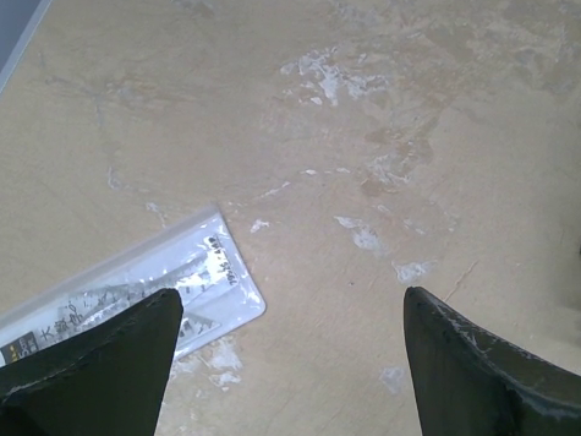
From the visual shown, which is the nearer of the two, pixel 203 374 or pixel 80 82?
pixel 203 374

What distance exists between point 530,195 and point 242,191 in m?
0.199

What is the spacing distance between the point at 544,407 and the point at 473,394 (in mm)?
26

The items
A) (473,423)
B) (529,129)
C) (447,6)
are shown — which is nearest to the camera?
(473,423)

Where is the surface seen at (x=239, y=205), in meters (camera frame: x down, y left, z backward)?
(-0.009, 0.035, -0.333)

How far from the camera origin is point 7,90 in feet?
1.191

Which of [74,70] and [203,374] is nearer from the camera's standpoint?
[203,374]

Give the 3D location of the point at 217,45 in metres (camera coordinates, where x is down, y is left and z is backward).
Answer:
(-0.128, 0.054, -0.356)

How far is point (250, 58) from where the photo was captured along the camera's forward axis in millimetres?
352

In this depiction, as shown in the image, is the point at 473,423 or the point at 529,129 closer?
the point at 473,423

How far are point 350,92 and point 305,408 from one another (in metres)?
0.219

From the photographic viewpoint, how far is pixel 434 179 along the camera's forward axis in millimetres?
326

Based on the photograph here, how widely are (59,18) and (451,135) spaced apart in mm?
308

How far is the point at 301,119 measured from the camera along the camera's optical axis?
13.41 inches

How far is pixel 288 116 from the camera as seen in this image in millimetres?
342

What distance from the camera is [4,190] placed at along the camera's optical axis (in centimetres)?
34.8

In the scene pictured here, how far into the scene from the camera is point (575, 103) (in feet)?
1.075

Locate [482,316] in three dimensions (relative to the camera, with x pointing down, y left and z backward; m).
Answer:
(0.065, -0.127, -0.307)

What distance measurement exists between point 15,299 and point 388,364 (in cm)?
25.6

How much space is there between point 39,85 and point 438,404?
0.365m

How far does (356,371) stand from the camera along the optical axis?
30.7 centimetres

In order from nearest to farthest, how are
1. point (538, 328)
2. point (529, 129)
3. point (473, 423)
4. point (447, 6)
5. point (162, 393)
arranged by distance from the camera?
point (473, 423), point (162, 393), point (538, 328), point (529, 129), point (447, 6)

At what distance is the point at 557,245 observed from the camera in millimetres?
311
